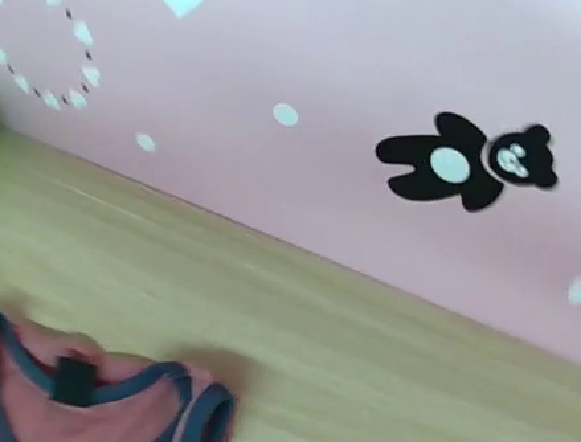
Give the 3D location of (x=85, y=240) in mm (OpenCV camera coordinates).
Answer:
(-213, 19, 554)

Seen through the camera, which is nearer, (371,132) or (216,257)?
(371,132)

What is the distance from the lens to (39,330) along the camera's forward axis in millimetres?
490

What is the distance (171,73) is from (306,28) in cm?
14.3

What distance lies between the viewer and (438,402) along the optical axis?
48.4 cm

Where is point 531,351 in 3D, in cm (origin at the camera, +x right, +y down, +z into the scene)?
(24.7, 13.1, 52.1)

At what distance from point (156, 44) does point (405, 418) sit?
39.2cm

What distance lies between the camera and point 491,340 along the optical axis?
0.525m

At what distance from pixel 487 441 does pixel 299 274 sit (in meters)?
0.246

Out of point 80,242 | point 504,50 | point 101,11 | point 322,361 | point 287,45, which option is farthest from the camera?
point 80,242

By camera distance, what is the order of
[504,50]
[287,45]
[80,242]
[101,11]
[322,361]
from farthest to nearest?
[80,242]
[322,361]
[101,11]
[287,45]
[504,50]

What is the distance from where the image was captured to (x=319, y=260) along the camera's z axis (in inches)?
22.20

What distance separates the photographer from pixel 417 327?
0.528 m

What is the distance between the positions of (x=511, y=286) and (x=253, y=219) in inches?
10.32

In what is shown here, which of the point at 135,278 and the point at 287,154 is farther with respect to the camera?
the point at 135,278

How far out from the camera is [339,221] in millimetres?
518

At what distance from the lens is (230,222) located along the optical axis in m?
0.582

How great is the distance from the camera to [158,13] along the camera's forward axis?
42.2cm

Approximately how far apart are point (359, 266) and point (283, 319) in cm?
9.3

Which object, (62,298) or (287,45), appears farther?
(62,298)

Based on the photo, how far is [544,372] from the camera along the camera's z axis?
0.507m

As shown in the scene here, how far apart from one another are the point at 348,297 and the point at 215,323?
13.2 centimetres

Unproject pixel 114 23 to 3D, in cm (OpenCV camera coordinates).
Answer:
(-15.2, -17.3, 44.6)
